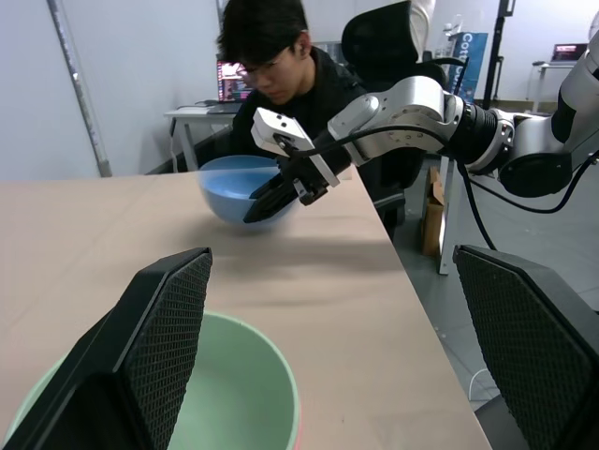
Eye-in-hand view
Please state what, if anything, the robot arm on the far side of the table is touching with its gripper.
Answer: Its dark gripper appears to be touching the rim of a blue bowl.
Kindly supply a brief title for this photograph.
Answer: Robot Grippers and Bowls at a Table
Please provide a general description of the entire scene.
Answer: A robot arm reaches over a light-colored table towards a blue bowl, while a green bowl sits closer to the camera between two dark gripper fingers. A dark-haired person in dark clothing sits behind the table, looking down. The room also contains other desks, a screen and an office chair.
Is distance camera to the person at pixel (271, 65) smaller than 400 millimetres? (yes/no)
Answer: No
